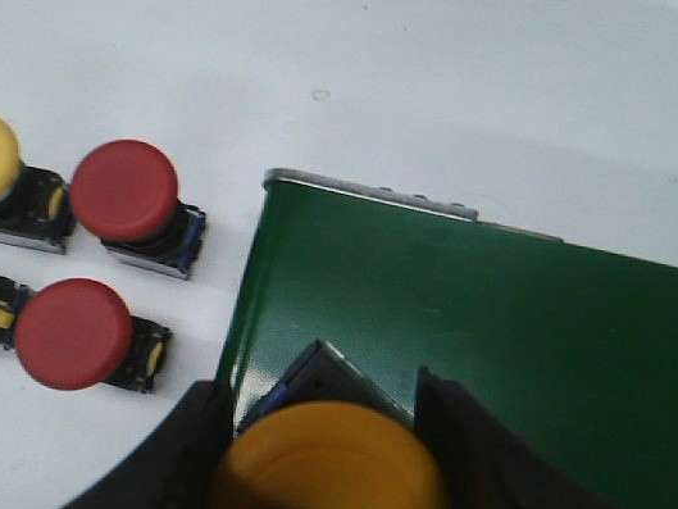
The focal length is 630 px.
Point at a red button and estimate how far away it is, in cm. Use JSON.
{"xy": [73, 327], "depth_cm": 21.2}
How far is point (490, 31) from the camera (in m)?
0.330
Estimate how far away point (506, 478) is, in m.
0.086
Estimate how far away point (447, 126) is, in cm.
31.6
